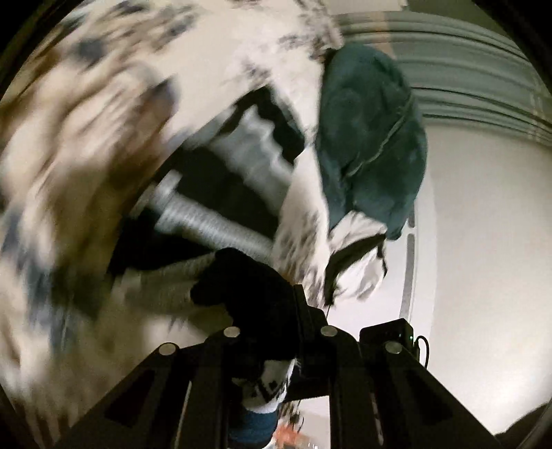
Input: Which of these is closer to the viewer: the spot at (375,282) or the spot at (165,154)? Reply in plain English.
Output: The spot at (165,154) sits closer.
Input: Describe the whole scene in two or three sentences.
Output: A round, wide-angle view shows a black gripper at the bottom, reaching over a light patterned surface that looks like bedding. Dark and grey striped fabric lies near the gripper, with a dark teal bundle and a small black and white item further off. A pale wall and some grey-green folds that look like a curtain are on the right.
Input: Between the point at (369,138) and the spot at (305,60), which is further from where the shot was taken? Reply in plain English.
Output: The point at (369,138) is the more distant one.
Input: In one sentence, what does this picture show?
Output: A black gripper is held over striped fabric on a patterned, bedding-like surface, with a dark teal bundle nearby.
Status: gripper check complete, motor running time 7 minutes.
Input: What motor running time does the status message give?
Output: The motor running time is 7 minutes.
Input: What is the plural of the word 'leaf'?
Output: The plural of 'leaf' is 'leaves'.
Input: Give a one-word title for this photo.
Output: Fabrics
